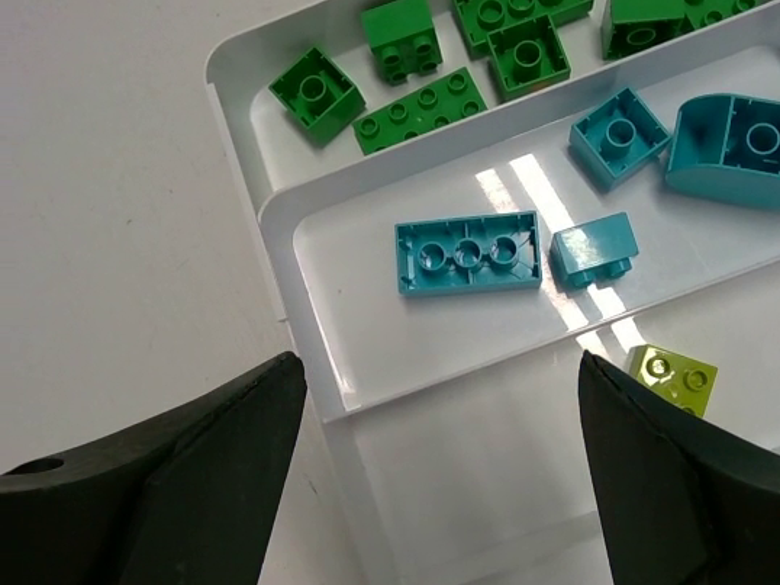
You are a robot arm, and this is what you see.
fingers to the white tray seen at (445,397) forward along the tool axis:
0.055 m
